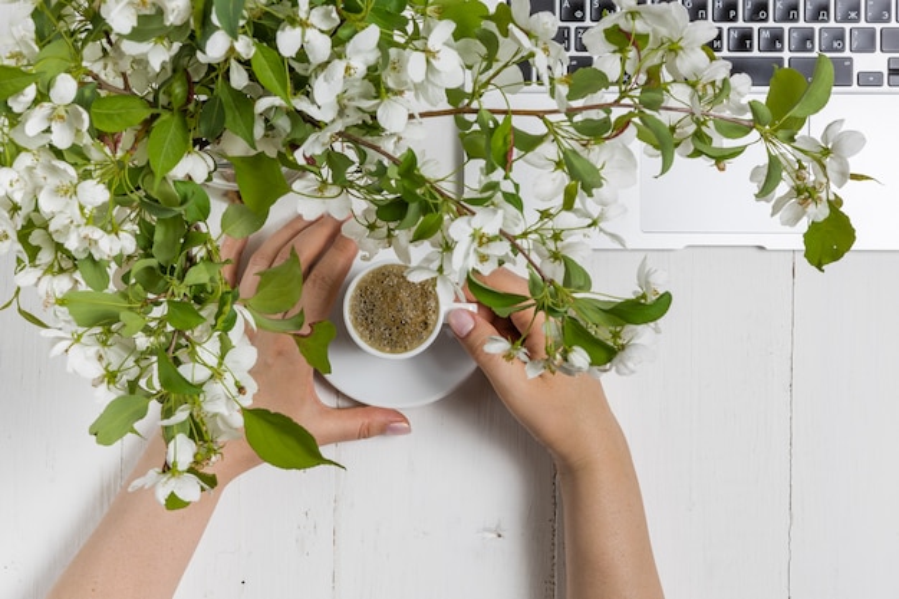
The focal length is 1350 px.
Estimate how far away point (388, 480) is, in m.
0.927
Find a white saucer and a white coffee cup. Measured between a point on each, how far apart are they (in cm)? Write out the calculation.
White saucer: at (395, 372), depth ≈ 88.7 cm
White coffee cup: at (397, 312), depth ≈ 86.8 cm
Gap across the image ≈ 4.0 cm
Depth gap = 88.7 - 86.8 = 1.9 cm
Straight-line distance = sqrt(gap across the image^2 + depth gap^2) = sqrt(4.0^2 + 1.9^2) = 4.4 cm
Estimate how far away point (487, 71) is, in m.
0.588
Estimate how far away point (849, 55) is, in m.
0.844
